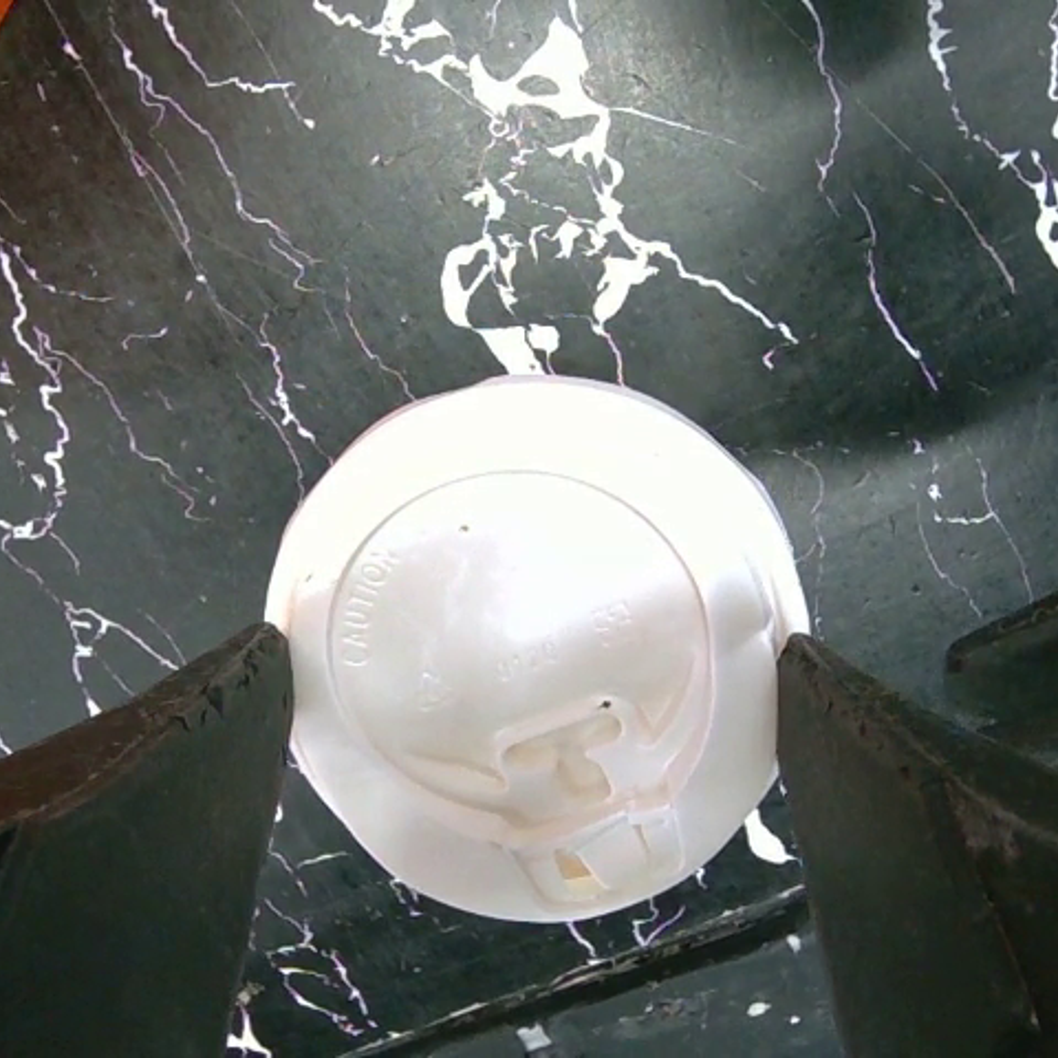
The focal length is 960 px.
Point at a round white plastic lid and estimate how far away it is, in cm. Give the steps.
Location: (534, 605)
Edge pixels: (490, 383), (596, 912)
Size in the image = √((596 − 490)² + (912 − 383)²) = 540 px
Physical size ≈ 8.6 cm
Distance = focal length × physical size ÷ size in the image = 960 × 8.6 ÷ 540 = 15.3 cm
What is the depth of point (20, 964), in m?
0.07
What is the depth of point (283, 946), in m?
0.31
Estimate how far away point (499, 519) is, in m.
0.14
